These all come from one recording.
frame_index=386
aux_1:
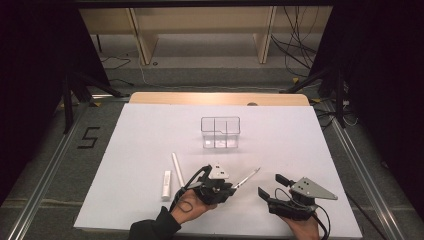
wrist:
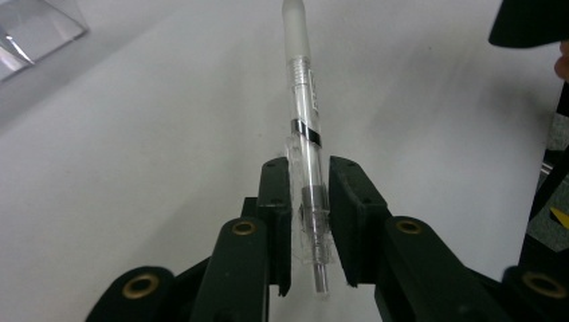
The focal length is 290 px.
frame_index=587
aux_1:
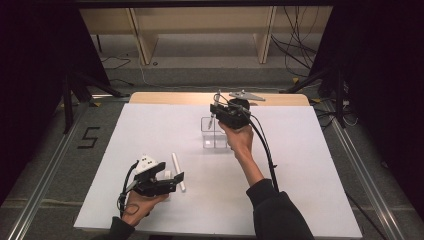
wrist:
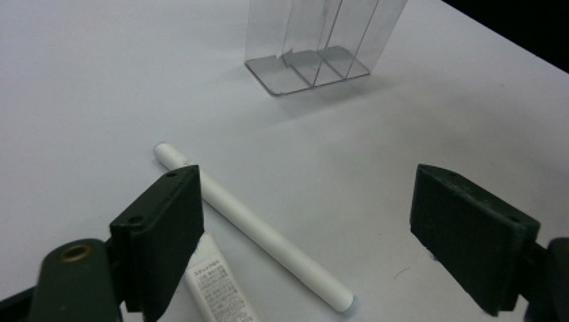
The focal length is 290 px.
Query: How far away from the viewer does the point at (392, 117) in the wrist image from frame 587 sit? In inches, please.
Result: Close to 10.6 inches.
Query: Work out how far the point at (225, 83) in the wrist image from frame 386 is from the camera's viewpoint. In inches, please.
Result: It's about 7.3 inches away.
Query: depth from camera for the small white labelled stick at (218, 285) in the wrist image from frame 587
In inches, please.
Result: 4.9 inches from the camera.
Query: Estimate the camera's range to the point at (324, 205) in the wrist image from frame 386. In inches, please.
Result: Looks like 3.4 inches.
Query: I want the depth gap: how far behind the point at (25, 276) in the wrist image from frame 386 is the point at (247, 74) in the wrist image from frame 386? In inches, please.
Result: Close to 2.8 inches.
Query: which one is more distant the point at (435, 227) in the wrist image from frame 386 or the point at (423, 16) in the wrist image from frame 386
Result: The more distant is the point at (423, 16) in the wrist image from frame 386.
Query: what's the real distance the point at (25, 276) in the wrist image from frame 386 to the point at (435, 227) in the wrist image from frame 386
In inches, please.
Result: That's roughly 7.7 inches.
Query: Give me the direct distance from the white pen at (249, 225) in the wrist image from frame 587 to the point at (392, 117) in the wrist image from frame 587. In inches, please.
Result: About 7.0 inches apart.
